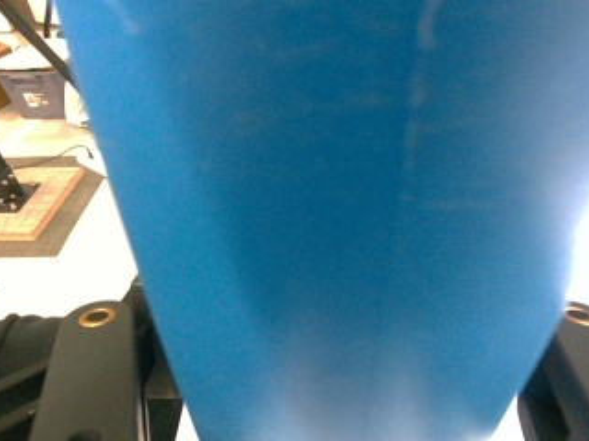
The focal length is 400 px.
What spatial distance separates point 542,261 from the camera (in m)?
0.051

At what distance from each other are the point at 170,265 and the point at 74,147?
7.587 feet

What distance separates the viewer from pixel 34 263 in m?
1.337

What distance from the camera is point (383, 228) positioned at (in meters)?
0.045

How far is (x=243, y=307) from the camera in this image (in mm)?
52

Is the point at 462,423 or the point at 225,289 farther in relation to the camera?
the point at 462,423

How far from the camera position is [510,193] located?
4.3 cm

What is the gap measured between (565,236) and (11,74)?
304.1 centimetres

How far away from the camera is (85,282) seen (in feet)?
4.148

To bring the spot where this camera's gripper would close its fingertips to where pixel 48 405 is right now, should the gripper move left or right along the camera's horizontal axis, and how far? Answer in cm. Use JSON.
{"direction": "left", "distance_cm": 3.9}

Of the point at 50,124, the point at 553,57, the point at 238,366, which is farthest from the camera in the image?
the point at 50,124

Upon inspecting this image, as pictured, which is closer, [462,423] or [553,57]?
[553,57]

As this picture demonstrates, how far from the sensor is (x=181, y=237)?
0.046 m

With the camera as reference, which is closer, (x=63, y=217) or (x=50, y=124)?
(x=63, y=217)

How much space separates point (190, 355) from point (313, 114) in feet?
0.140

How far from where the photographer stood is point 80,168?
1.833m

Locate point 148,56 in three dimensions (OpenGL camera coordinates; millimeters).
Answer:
(-13, 15, -35)

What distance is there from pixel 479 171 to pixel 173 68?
0.031m

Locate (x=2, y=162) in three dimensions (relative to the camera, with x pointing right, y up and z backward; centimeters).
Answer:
(-119.2, 23.7, -157.2)

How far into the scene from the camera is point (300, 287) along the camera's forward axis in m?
0.049

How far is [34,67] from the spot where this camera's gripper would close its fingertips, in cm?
290.5

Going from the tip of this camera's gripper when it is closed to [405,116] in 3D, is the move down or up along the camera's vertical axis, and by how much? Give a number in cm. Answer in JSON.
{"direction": "up", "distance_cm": 1.6}

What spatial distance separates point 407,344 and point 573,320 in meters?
0.040

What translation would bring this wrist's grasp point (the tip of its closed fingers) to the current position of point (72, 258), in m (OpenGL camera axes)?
(-0.776, -0.125, -1.243)

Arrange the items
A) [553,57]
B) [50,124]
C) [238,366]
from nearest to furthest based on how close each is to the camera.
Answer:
[553,57] < [238,366] < [50,124]

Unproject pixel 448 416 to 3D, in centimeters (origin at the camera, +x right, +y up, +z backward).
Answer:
(2.6, -3.4, -7.0)

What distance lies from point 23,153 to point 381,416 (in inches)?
95.42
